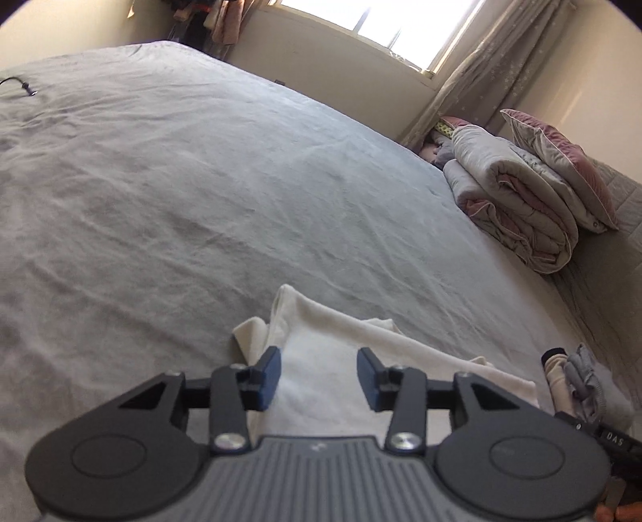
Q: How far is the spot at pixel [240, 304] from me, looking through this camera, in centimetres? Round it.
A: 22 cm
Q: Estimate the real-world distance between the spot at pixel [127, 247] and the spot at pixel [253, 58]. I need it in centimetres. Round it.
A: 230 cm
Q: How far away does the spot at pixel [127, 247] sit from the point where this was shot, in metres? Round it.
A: 0.20 m
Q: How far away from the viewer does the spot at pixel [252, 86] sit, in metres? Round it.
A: 0.83 m
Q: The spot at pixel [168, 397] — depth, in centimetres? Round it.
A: 8 cm
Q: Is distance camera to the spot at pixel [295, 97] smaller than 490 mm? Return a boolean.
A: False
